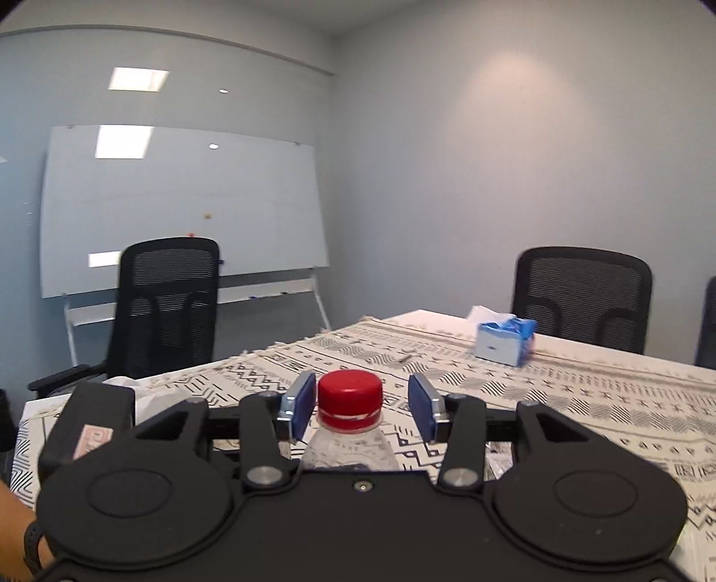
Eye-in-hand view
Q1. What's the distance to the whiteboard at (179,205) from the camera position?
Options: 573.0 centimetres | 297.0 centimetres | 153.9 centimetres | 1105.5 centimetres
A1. 153.9 centimetres

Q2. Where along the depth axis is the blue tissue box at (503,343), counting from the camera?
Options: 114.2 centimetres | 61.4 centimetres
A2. 61.4 centimetres

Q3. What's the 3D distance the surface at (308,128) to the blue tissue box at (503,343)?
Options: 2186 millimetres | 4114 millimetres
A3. 2186 millimetres

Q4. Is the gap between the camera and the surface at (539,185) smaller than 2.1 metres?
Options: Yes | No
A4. Yes

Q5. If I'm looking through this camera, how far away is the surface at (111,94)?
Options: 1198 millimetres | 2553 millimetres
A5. 1198 millimetres

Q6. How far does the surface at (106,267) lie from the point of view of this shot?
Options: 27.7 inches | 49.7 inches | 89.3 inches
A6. 49.7 inches

